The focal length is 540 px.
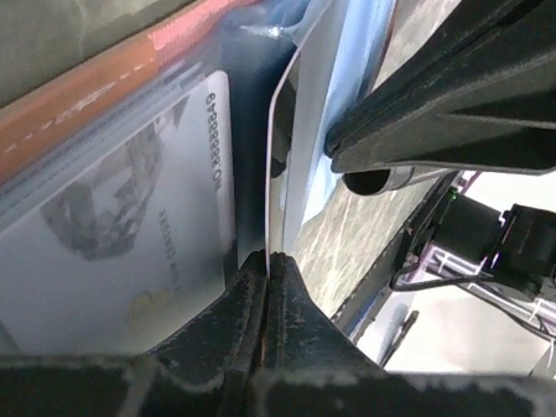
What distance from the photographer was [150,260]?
0.105 meters

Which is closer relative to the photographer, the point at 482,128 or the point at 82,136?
the point at 82,136

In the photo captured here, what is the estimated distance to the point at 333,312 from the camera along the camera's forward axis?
35.7 centimetres

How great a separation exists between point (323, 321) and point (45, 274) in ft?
0.153

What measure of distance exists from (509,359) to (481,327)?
0.079 meters

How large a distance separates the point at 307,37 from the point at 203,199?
0.045m

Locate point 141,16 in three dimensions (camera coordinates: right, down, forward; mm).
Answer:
(-23, -32, 89)

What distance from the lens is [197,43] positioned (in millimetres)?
99

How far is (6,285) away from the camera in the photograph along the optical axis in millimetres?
75

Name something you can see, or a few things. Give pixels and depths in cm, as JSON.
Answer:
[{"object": "pale blue plastic sleeves", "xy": [354, 12], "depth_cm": 14.6}, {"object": "upright credit card", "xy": [284, 136], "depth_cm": 13.1}]

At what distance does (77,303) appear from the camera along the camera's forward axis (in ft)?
0.298

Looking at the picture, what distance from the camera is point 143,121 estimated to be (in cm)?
8.6

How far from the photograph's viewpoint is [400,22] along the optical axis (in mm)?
209

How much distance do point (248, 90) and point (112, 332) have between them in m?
0.056

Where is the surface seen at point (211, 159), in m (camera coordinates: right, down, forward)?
(-0.013, -0.010, 0.108)

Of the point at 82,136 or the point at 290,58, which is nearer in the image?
the point at 82,136

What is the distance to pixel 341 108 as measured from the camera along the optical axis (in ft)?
0.554

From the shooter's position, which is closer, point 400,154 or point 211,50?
point 211,50
